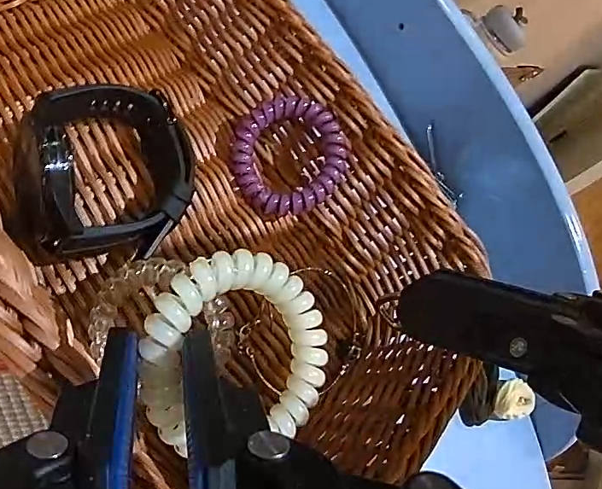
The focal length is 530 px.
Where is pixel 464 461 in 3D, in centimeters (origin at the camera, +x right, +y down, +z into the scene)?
(10.4, 12.8, 28.6)

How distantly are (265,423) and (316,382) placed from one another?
47 mm

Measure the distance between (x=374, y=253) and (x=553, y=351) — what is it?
0.465 feet

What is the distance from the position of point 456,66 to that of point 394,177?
0.138 m

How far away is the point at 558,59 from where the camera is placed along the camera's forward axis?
1.339m

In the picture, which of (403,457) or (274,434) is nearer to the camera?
(274,434)

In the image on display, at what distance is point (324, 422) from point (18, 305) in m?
0.134

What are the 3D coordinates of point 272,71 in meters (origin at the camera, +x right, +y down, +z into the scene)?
(-0.011, -0.083, 0.244)

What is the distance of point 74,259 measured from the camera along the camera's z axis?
0.171 meters

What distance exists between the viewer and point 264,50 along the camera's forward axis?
24.2cm

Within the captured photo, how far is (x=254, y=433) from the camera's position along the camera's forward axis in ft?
0.274

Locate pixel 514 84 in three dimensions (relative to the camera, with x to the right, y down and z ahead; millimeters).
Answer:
(435, -296, 943)

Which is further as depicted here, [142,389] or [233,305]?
[233,305]

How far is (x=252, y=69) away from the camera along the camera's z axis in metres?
0.245

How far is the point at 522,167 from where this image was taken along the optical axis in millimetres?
318

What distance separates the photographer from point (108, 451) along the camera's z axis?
75 mm

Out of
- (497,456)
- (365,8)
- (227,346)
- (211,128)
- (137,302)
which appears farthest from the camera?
(365,8)

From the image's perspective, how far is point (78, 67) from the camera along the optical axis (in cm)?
20.8

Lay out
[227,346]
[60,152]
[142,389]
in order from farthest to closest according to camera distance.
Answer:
[227,346] → [60,152] → [142,389]

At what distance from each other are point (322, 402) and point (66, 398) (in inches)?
5.83

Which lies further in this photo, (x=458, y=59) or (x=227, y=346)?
(x=458, y=59)

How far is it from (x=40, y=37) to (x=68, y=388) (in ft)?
0.605

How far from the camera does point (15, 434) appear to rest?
158 millimetres
